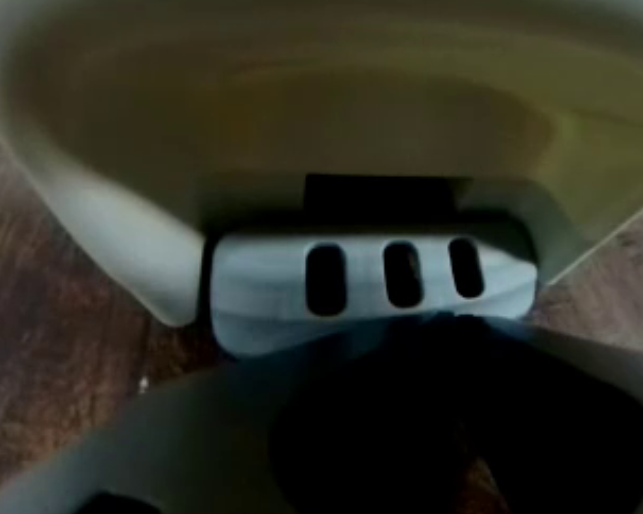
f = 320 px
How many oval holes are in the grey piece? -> Three
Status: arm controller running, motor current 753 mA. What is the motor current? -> The motor current is 753 mA.
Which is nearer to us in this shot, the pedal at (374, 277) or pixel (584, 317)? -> pedal at (374, 277)
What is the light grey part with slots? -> It looks like a pedal
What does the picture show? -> A dark gripper is in front of a light grey slotted pedal at the base of a cream-coloured container on a brown wood-look floor.
